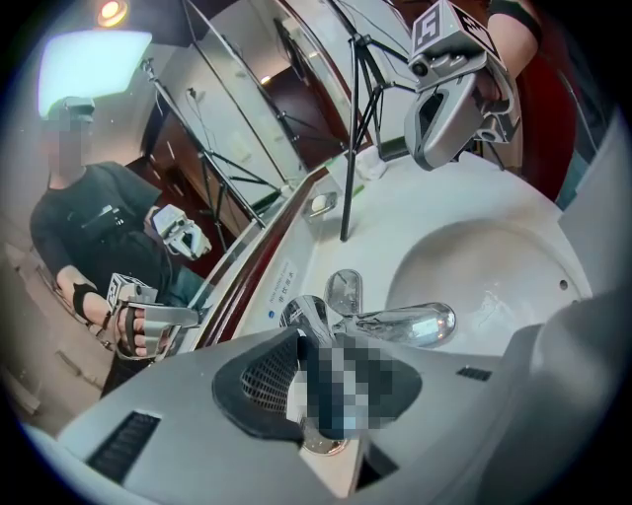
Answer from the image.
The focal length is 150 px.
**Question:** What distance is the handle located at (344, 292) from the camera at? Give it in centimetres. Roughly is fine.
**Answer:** 24cm.

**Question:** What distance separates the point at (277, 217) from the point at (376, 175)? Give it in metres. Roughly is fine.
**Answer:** 0.46m.

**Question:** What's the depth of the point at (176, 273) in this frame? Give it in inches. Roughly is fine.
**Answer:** 21in.

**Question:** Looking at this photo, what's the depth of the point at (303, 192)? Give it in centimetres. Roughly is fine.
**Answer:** 39cm.

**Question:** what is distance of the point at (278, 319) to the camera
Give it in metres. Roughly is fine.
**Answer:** 0.22m.

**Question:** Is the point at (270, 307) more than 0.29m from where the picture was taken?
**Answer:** Nope.

